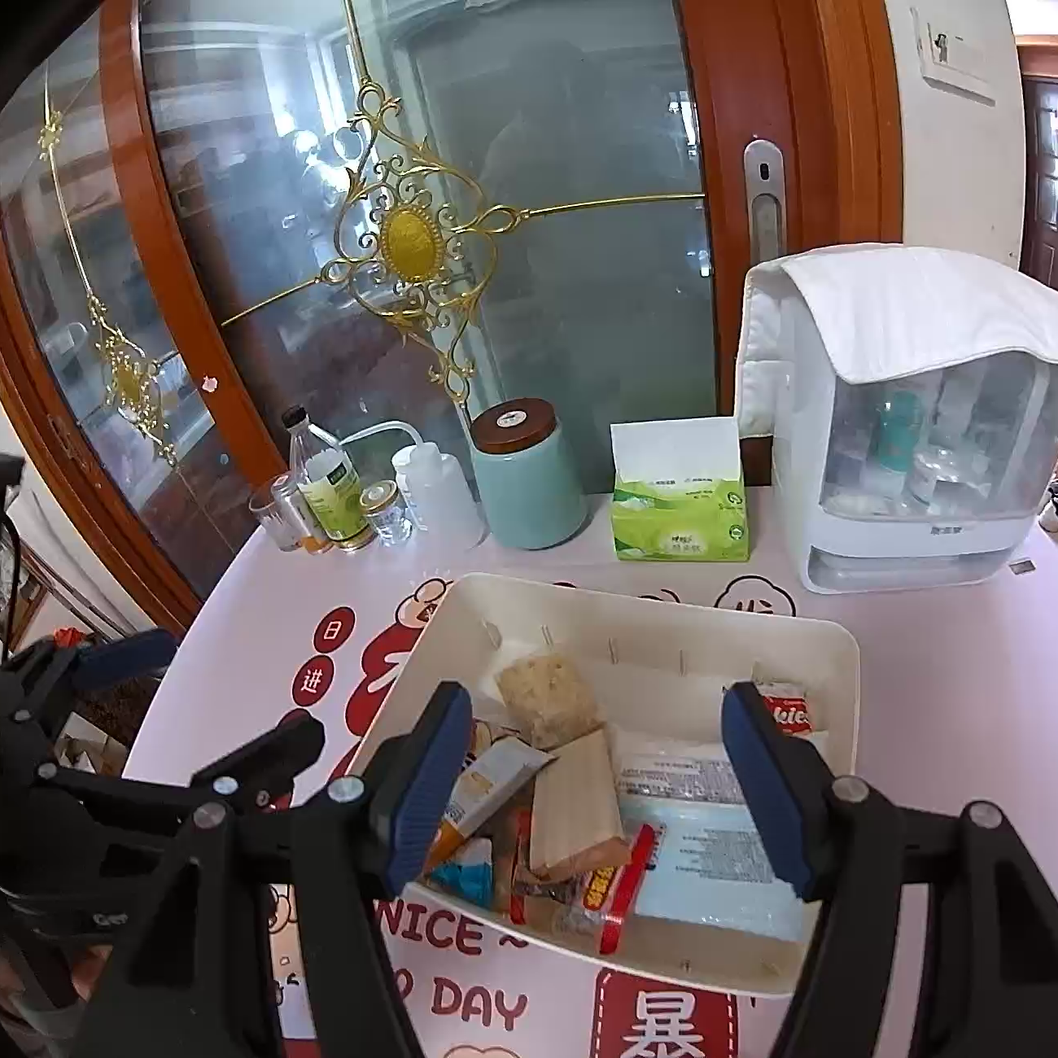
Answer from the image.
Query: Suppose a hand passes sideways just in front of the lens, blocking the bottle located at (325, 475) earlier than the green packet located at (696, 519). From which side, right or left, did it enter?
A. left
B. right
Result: A. left
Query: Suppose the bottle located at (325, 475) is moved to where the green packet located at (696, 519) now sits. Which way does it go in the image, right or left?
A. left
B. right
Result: B. right
